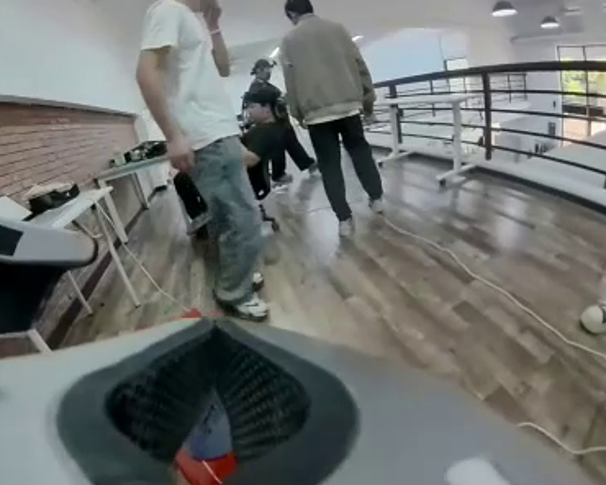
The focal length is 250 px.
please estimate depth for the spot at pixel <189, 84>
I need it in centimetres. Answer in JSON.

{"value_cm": 68.5}

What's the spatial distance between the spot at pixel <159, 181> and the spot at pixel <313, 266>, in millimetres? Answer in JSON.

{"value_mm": 3433}

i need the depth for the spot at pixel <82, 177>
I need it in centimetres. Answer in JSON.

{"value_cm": 149.1}

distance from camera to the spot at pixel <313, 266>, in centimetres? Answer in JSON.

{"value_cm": 158.3}

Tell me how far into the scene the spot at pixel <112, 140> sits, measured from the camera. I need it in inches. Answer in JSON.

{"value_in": 85.1}

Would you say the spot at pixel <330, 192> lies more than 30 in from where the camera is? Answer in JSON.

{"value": true}

